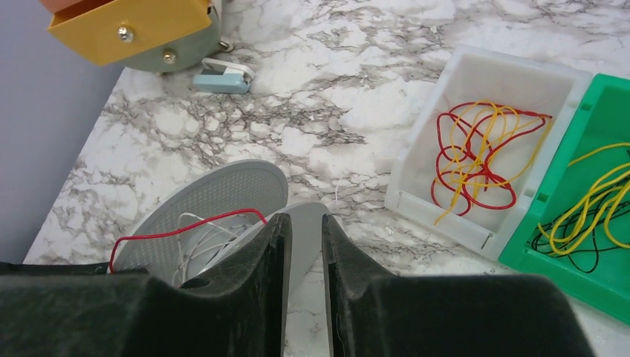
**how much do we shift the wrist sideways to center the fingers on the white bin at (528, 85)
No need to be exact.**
Right: 22 cm

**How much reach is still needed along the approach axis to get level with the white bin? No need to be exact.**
Approximately 19 cm

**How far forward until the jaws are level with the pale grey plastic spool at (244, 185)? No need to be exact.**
Approximately 9 cm

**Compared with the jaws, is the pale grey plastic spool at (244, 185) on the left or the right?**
Left

